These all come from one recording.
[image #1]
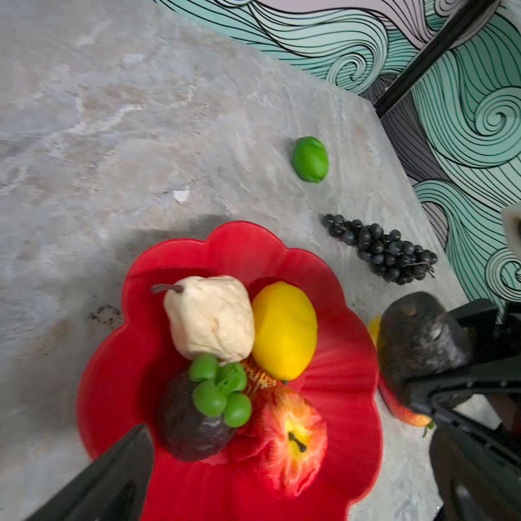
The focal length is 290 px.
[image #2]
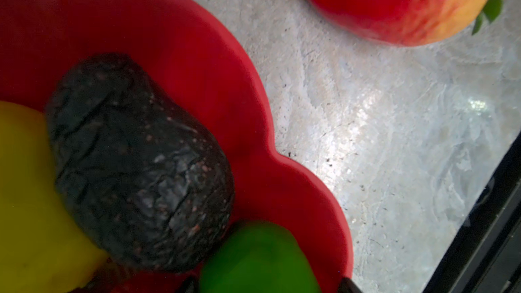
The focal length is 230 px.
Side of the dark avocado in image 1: right.
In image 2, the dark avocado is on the left.
